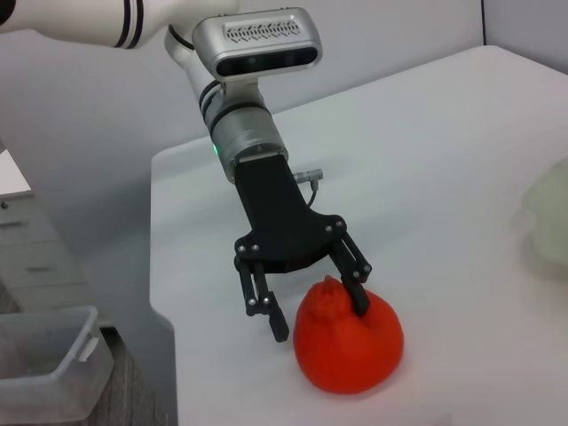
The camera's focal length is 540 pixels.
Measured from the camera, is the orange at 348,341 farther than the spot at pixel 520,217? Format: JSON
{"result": false}
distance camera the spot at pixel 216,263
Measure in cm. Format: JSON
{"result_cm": 58.1}
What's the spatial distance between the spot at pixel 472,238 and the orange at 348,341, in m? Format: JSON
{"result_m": 0.202}
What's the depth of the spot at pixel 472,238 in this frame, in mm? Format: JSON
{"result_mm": 512}
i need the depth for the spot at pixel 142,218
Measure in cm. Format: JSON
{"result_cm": 94.2}
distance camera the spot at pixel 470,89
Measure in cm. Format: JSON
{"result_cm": 79.0}
